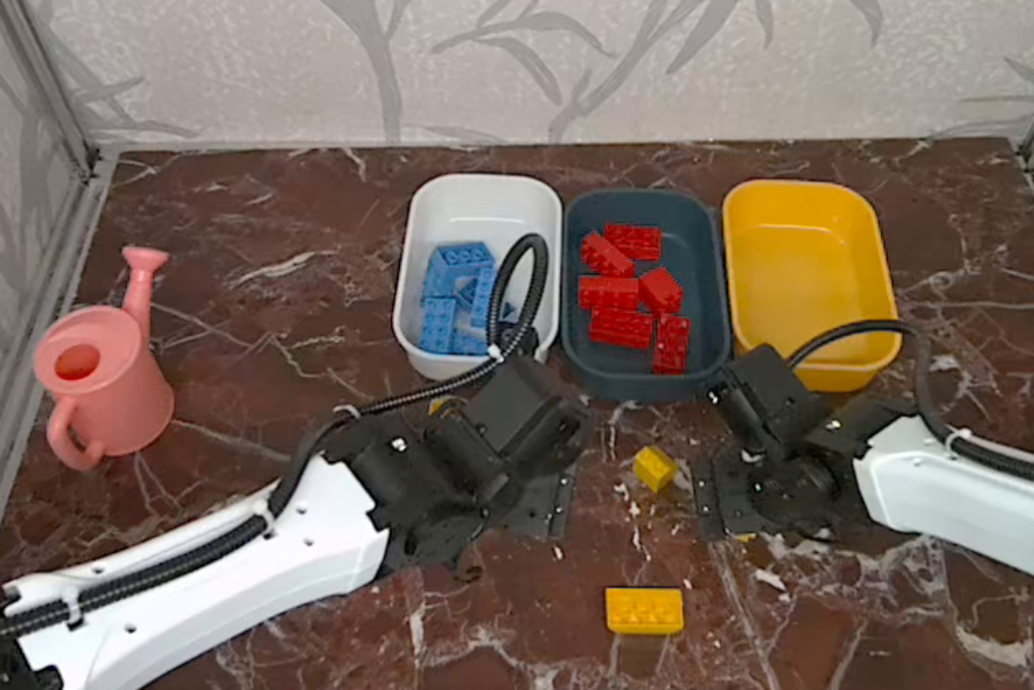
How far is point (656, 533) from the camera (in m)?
0.921
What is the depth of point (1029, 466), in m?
0.545
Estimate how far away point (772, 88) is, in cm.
121.2
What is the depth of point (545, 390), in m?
0.606
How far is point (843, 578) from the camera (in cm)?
89.4
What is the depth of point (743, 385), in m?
0.734
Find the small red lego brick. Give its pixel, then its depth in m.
(660, 290), 1.061 m
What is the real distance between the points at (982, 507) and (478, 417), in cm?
29.0
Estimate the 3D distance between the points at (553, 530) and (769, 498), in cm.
17.4
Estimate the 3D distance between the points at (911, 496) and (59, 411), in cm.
70.2
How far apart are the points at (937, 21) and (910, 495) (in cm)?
71.8
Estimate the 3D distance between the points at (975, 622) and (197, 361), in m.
0.778
